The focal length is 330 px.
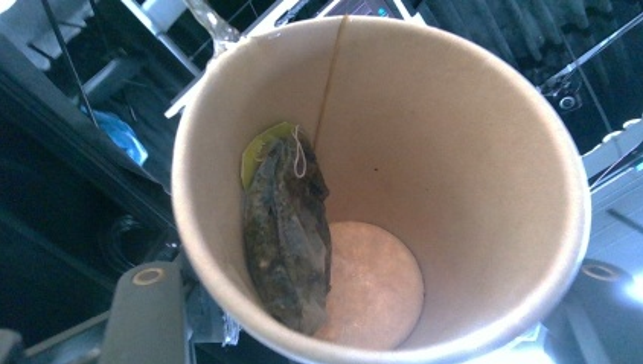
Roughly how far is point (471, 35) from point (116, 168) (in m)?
2.123

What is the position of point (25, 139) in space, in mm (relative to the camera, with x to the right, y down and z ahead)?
(-972, -140, 1073)

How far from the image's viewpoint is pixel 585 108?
222.7 cm

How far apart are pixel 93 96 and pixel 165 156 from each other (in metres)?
0.507

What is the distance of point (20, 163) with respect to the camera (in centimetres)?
103.2

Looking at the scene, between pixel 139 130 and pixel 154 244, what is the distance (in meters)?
1.078

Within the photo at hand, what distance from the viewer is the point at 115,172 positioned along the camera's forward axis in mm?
1216

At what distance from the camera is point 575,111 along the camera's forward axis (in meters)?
2.232

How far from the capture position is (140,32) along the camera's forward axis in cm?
181.2

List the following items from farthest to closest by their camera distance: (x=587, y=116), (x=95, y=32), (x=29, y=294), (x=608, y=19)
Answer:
(x=587, y=116) → (x=608, y=19) → (x=95, y=32) → (x=29, y=294)

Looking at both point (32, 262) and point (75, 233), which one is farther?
point (75, 233)

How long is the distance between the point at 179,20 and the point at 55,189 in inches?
46.73

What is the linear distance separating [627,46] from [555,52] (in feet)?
1.390

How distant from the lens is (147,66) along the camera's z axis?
75.15 inches

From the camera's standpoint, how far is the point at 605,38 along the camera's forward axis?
2.069 m

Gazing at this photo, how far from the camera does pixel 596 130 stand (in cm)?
231.4

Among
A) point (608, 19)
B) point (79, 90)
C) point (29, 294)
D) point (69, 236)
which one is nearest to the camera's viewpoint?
point (29, 294)

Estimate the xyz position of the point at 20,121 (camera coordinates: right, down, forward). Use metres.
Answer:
(-0.975, -0.197, 1.060)

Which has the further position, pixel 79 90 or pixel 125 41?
pixel 125 41

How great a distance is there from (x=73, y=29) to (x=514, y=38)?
259.1cm

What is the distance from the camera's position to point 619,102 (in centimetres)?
230.4

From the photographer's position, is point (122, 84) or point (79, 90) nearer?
point (79, 90)

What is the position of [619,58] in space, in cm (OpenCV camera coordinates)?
(193.9, -80.3, 215.3)
